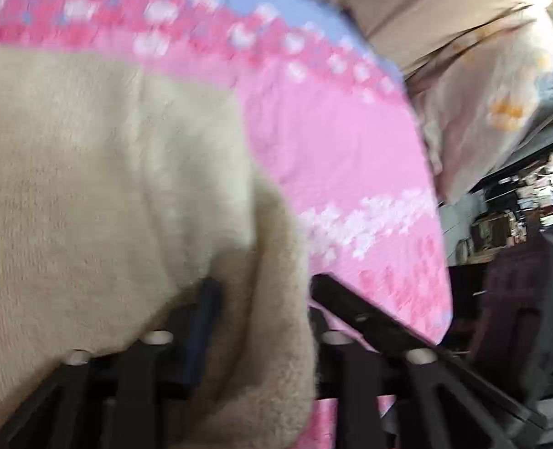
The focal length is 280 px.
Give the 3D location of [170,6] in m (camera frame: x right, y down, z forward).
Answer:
(-0.106, -0.231, 0.214)

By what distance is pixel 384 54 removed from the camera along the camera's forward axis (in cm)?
52.5

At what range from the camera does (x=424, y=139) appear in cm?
62.1

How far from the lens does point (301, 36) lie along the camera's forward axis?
13.84 inches

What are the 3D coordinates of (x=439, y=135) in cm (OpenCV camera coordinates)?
(42.9, -22.4, 61.1)

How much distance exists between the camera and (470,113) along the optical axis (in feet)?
1.742

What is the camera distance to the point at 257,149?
9.69 inches

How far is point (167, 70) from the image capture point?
0.200m

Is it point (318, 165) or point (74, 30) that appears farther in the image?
point (318, 165)

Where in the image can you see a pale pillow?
(490,98)

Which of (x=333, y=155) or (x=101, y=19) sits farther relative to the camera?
(x=333, y=155)

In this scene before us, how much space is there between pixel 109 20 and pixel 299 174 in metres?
0.241

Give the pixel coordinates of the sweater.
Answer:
[34, 198]

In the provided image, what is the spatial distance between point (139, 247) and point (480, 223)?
4694mm

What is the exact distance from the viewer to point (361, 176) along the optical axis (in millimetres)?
363

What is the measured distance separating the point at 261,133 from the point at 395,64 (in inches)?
21.18

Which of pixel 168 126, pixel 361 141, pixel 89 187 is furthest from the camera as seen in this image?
pixel 361 141

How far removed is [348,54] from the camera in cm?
43.6
